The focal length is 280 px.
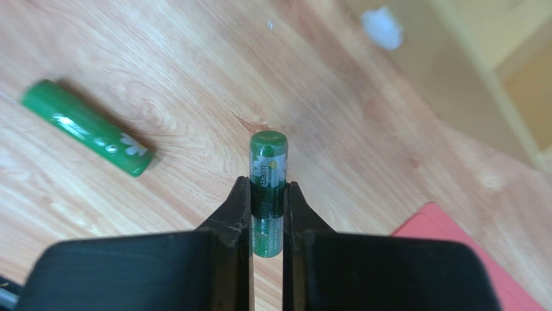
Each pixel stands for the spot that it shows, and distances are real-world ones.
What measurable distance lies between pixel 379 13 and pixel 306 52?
5.1cm

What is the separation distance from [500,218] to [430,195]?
69mm

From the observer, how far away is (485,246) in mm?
227

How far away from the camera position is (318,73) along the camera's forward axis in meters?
0.165

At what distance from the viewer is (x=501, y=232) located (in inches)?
8.76

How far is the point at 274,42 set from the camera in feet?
0.516

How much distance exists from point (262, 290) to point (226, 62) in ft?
0.570

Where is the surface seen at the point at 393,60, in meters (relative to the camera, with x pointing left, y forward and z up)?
(-0.073, 0.165, 0.056)

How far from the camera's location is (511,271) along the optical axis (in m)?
0.240

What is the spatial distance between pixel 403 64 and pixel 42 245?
261mm

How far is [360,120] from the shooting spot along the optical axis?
178 mm

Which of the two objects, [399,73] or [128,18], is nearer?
[128,18]

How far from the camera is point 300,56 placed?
0.161m

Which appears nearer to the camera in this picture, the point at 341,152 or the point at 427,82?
the point at 427,82

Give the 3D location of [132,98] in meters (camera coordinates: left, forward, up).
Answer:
(0.081, 0.161, 0.033)

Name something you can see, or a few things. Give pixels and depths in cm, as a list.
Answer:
- green tube (268, 162): 11.4 cm

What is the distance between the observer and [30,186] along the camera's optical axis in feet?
0.571

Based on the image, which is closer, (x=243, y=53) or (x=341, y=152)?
(x=243, y=53)
